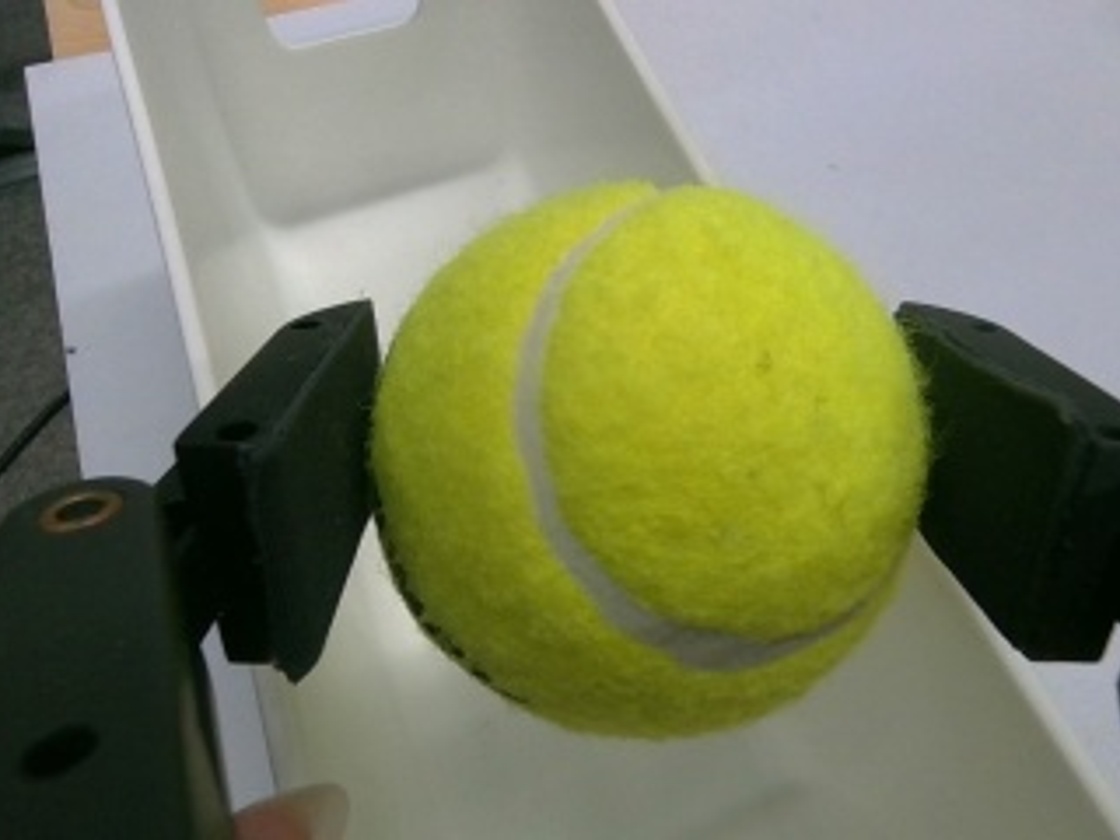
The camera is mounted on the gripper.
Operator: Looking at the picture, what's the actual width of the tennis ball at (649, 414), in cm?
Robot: around 5.4cm
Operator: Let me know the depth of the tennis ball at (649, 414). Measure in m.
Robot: around 0.060m
